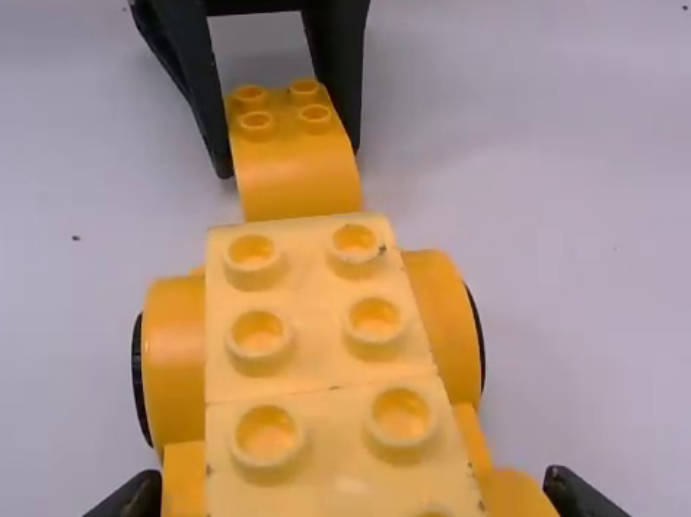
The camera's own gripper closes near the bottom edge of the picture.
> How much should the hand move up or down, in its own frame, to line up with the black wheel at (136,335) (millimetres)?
up: 22
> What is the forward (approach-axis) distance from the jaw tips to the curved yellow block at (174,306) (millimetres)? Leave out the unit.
14
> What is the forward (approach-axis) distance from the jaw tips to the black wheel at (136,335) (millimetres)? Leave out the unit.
16
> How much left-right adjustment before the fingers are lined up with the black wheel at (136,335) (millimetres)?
left: 39
